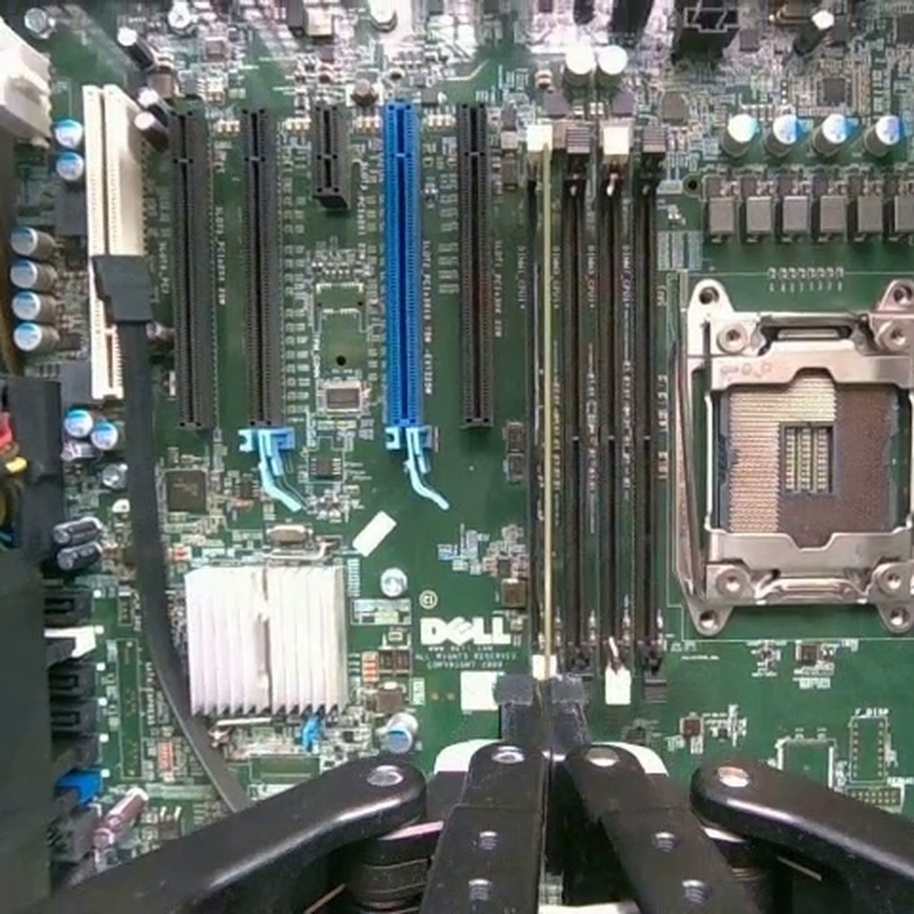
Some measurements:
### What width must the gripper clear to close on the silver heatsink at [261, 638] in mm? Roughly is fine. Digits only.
46

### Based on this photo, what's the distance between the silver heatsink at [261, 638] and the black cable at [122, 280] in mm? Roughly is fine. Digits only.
106

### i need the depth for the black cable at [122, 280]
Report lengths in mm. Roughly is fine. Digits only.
200

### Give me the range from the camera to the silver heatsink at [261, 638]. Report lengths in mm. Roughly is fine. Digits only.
217

